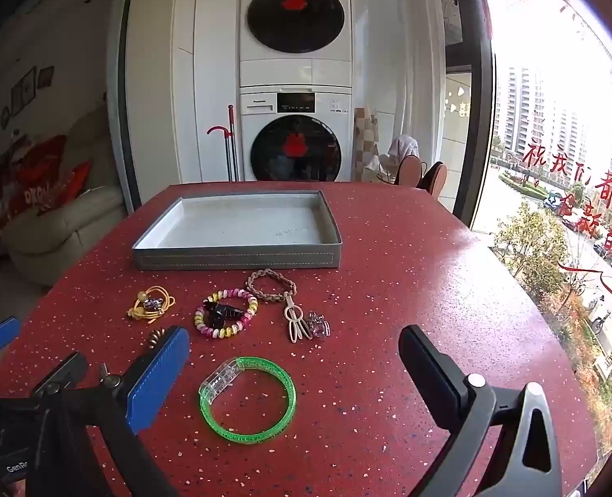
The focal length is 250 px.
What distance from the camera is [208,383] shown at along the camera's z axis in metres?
0.161

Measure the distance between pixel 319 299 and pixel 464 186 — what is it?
1.040 meters

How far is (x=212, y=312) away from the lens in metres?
0.225

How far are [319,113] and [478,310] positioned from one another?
1.215 meters

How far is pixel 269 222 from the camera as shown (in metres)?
0.423

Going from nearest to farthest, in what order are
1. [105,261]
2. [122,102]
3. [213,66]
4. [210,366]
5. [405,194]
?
[210,366] < [105,261] < [405,194] < [122,102] < [213,66]

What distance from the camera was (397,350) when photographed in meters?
0.211

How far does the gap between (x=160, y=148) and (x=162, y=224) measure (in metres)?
0.824

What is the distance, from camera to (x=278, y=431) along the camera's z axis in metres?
0.137

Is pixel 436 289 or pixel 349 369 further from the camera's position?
pixel 436 289

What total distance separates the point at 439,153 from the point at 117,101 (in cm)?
161.1

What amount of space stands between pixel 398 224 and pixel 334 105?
1.000 metres

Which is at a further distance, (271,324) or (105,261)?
(105,261)

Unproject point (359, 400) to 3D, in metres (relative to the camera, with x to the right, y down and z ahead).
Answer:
(0.044, 0.121, 0.168)

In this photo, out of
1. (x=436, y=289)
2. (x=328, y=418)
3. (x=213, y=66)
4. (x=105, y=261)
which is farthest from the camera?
(x=213, y=66)

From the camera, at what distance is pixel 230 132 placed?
1.023 metres

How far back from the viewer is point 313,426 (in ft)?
0.489

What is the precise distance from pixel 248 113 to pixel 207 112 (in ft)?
0.797

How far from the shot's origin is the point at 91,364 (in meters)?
0.161

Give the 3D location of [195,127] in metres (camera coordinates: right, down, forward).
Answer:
(-0.607, -0.688, 1.174)

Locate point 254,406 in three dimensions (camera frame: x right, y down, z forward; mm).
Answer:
(-39, 122, 162)

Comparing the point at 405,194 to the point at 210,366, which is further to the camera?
the point at 405,194

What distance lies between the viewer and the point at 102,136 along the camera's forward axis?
1034 mm
